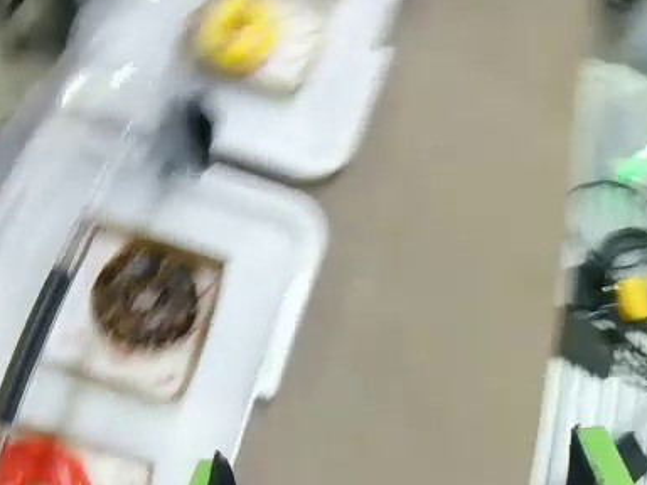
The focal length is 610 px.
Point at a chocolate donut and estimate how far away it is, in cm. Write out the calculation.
Location: (144, 298)
Edges: (108, 337), (182, 263)
Span in the image = √((182 − 108)² + (337 − 263)²) = 105 px
Actual span ≈ 8.9 cm
Distance from the camera = focal length × actual span / span in the image = 610 × 8.9 / 105 = 51.7 cm
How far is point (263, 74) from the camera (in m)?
0.61
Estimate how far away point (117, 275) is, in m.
0.49
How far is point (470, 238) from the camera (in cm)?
60.7
